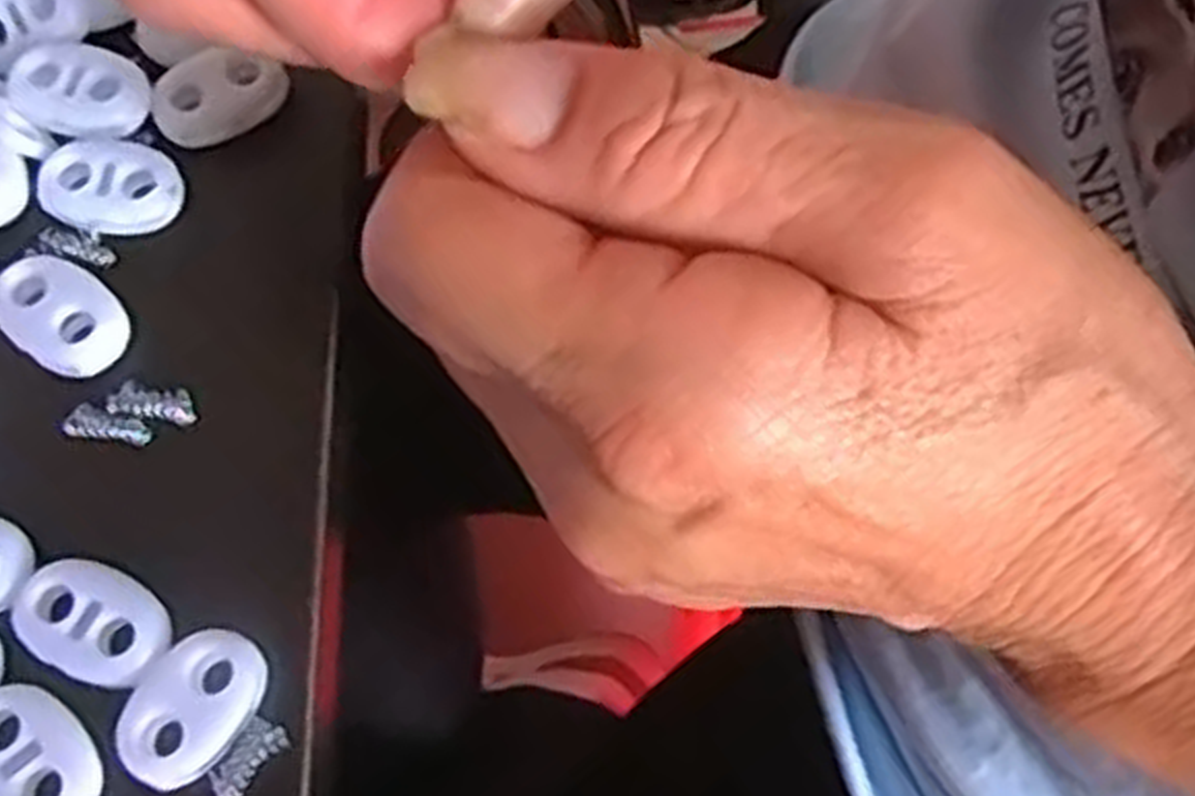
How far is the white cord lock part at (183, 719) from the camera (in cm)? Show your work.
Opposite edges: (245, 636), (134, 777)
Real size ≈ 2.5 cm
Size in the image = √((245 - 134)² + (777 - 636)²) = 179 px
Focal length ≈ 1250 px
Distance from the camera = focal length · real size / size in the image = 1250 · 2.5 / 179 = 17.5 cm
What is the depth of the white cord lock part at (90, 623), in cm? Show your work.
Opposite edges: (27, 580), (161, 655)
Real size ≈ 2.2 cm
Size in the image = √((161 - 27)² + (655 - 580)²) = 154 px
Distance from the camera = focal length · real size / size in the image = 1250 · 2.2 / 154 = 17.9 cm
